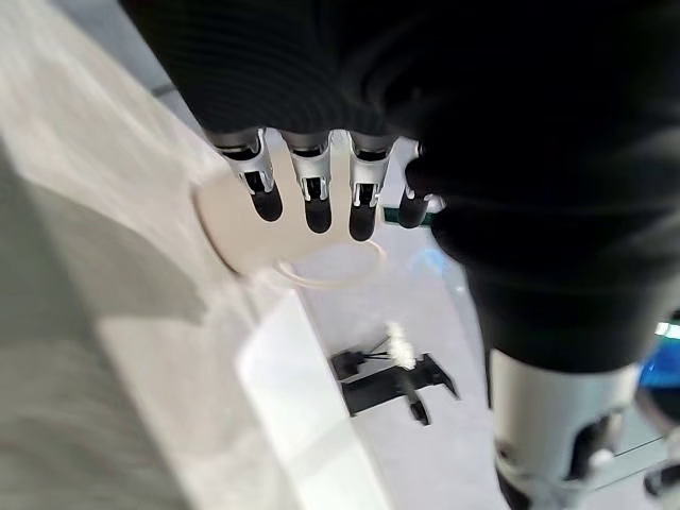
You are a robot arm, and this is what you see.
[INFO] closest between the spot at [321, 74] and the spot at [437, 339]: The spot at [321, 74].
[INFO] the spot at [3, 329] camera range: 14 centimetres.
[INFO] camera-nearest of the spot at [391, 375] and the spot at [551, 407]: The spot at [551, 407].
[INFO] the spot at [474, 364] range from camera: 67 centimetres.
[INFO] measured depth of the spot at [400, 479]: 69 centimetres.
